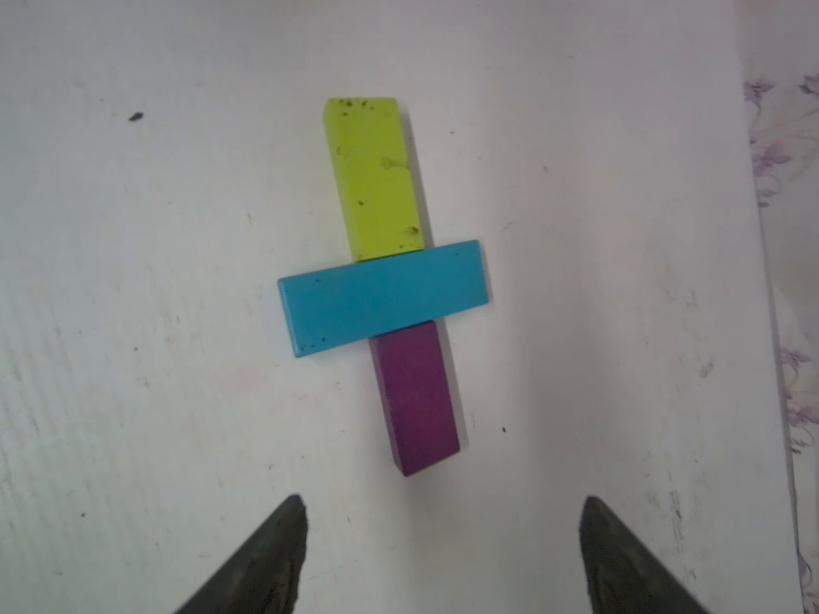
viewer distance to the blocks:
15.9cm
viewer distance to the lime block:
15.7cm
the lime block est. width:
3.3cm
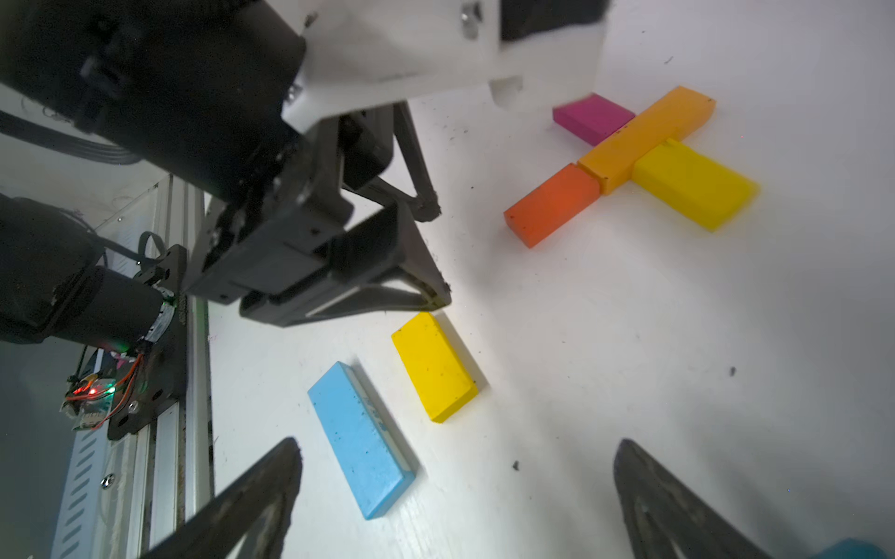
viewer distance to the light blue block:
18.4cm
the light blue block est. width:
3.3cm
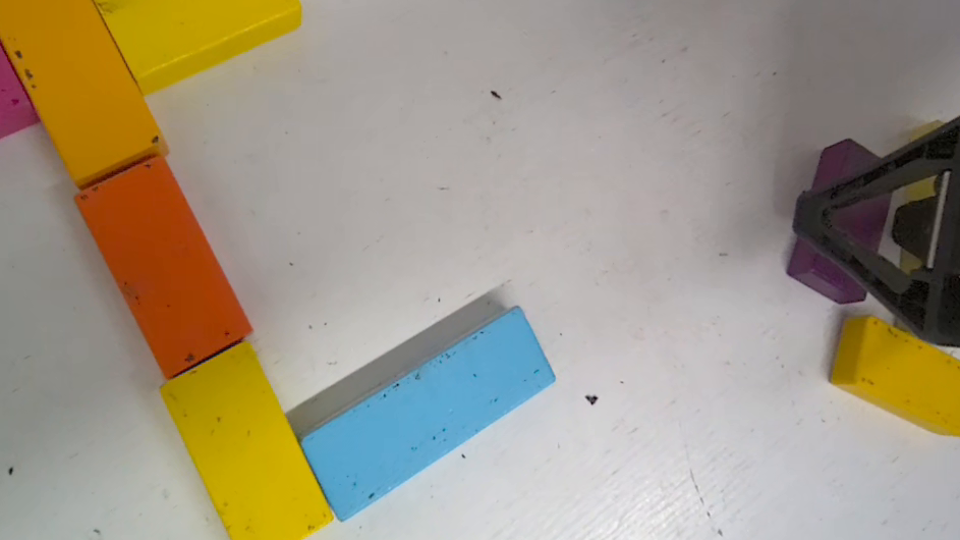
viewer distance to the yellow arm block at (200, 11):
22.7cm
